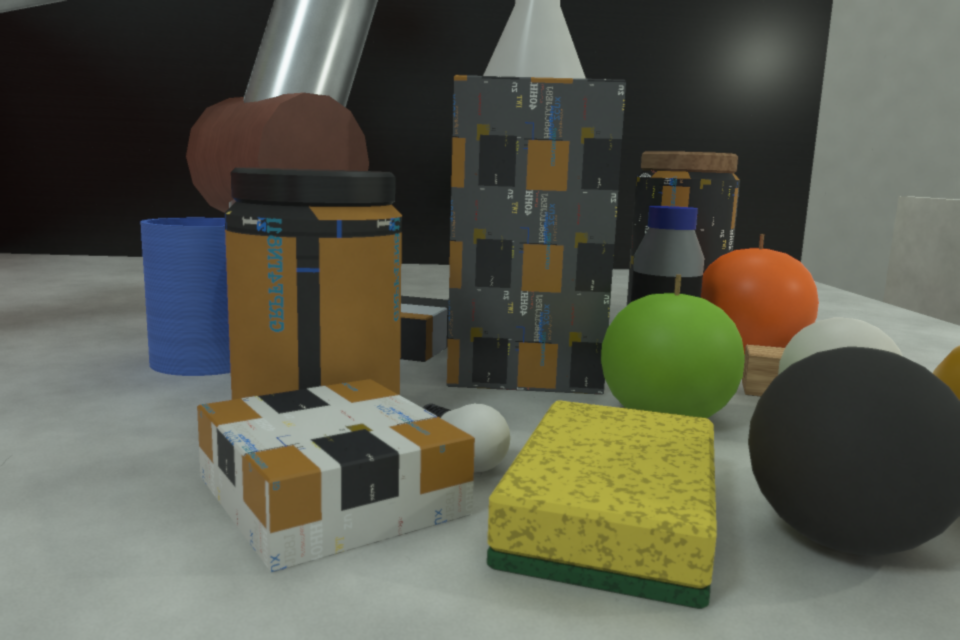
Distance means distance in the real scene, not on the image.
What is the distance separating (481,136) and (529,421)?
15.1 cm

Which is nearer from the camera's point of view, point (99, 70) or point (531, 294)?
point (531, 294)

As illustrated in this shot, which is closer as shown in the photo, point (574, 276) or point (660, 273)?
point (574, 276)

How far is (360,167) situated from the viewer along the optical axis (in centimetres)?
56.9

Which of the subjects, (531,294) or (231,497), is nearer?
(231,497)

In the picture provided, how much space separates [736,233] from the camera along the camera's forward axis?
37.11 inches

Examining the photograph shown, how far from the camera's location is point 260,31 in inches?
33.97

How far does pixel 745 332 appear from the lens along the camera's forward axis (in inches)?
18.80

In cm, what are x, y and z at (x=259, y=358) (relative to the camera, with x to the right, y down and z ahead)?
(-9.6, 1.7, 32.0)

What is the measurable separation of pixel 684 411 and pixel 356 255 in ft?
0.550

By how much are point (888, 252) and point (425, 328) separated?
12.617 feet

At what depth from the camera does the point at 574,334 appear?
0.404 meters

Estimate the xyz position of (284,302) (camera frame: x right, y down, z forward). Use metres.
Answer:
(-0.083, -0.007, 0.311)

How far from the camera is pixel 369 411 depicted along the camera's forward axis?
0.278 meters

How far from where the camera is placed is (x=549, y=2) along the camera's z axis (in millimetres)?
509

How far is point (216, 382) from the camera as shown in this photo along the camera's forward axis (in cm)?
41.0

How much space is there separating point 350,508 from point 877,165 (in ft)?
13.007
